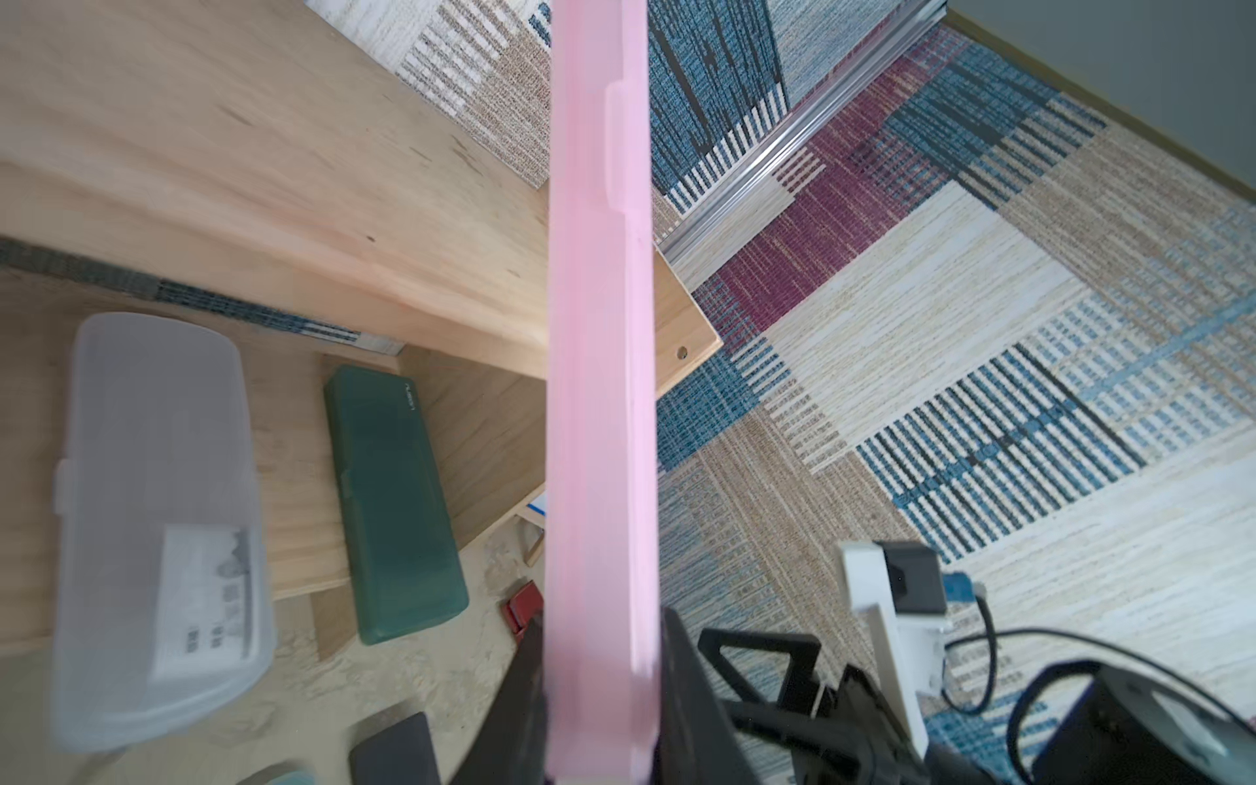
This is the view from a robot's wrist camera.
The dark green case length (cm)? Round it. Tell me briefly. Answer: I make the dark green case about 19 cm.
